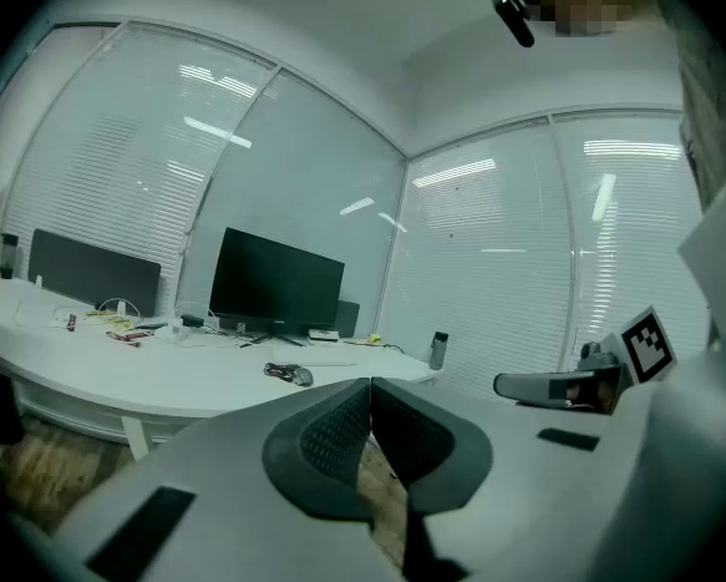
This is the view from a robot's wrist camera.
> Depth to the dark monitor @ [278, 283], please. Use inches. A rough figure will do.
32 in
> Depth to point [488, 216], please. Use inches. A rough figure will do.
37 in
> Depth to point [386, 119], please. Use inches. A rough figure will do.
53 in
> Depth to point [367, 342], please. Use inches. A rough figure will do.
50 in
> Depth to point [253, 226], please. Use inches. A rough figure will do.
34 in
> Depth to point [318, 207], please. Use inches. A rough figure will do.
42 in
